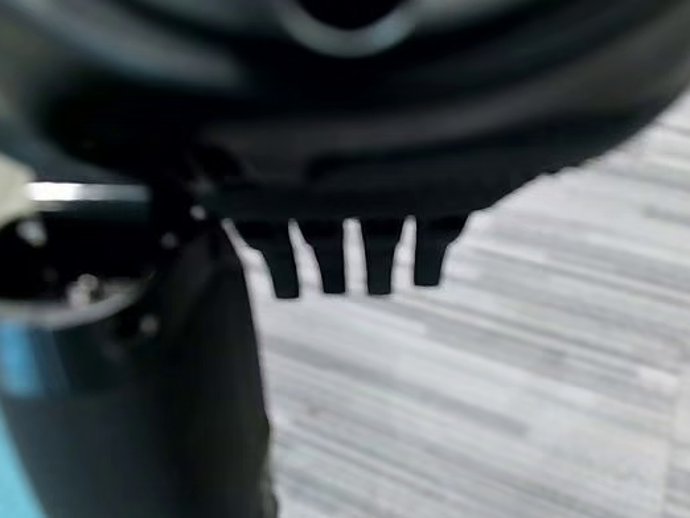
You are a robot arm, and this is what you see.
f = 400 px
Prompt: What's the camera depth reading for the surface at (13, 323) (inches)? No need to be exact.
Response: 2in

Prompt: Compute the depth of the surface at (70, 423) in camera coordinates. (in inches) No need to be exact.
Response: 2in

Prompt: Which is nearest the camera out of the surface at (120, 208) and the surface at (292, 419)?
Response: the surface at (120, 208)

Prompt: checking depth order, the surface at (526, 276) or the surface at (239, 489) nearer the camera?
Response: the surface at (239, 489)

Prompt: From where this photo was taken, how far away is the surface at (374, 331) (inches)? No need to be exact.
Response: 25in

